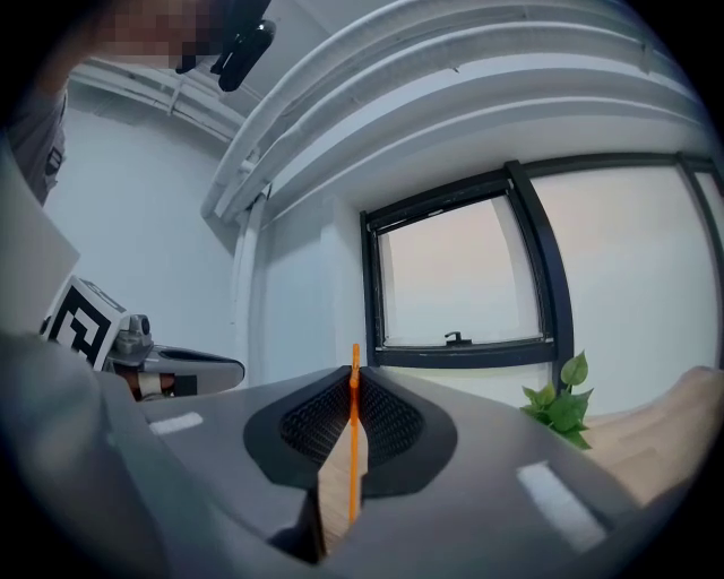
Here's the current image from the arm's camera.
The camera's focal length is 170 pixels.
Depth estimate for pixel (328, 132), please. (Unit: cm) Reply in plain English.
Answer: The z-distance from the camera to pixel (328, 132) is 81.2 centimeters.
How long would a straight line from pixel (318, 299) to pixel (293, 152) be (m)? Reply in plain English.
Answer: The vector from pixel (318, 299) to pixel (293, 152) has a length of 0.770 meters.
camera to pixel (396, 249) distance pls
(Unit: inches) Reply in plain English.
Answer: Pixel (396, 249) is at a depth of 37.8 inches.
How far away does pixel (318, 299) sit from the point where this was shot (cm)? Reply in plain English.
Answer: Pixel (318, 299) lies at roughly 81.7 centimeters from the camera.
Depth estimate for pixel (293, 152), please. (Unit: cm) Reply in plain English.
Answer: The depth of pixel (293, 152) is 70.7 centimeters.
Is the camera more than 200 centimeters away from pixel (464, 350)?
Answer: Nope.
